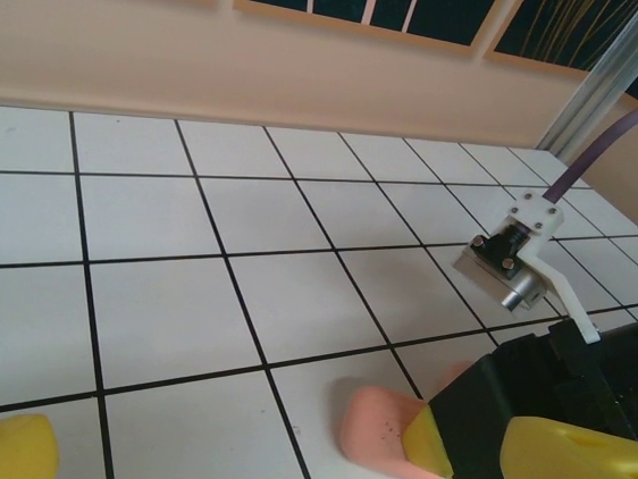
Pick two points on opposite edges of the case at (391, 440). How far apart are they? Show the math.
True size ≈ 4.8 cm
Edges: (383, 474), (404, 394)
Size in pixels = √((404 - 383)² + (474 - 394)²) = 83 px
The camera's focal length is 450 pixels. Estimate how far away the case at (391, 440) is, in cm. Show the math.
Depth = focal length · true size / size in pixels = 450 · 4.8 / 83 = 26.0 cm
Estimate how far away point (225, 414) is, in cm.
25.7
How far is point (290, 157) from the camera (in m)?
0.476
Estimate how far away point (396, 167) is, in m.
0.527
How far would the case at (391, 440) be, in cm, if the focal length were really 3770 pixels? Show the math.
Depth = focal length · true size / size in pixels = 3770 · 4.8 / 83 = 218.0 cm
